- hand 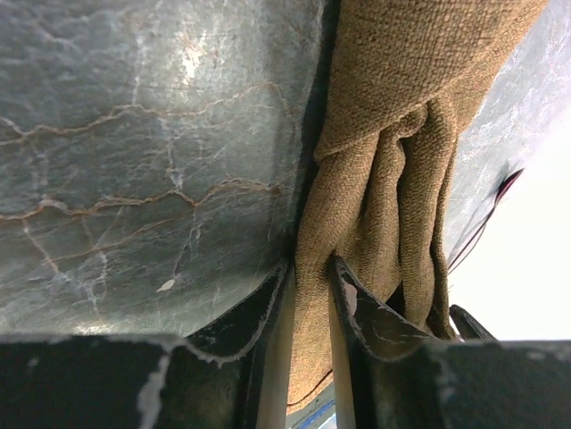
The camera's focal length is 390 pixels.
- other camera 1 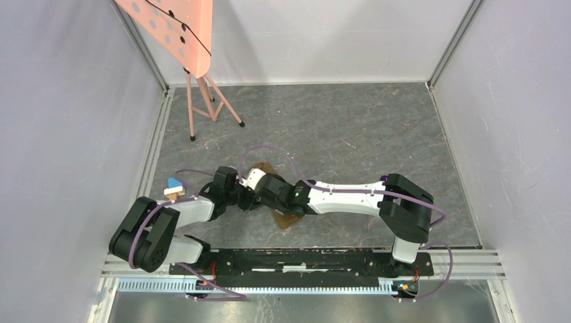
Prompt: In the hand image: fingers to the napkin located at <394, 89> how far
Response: 8 centimeters.

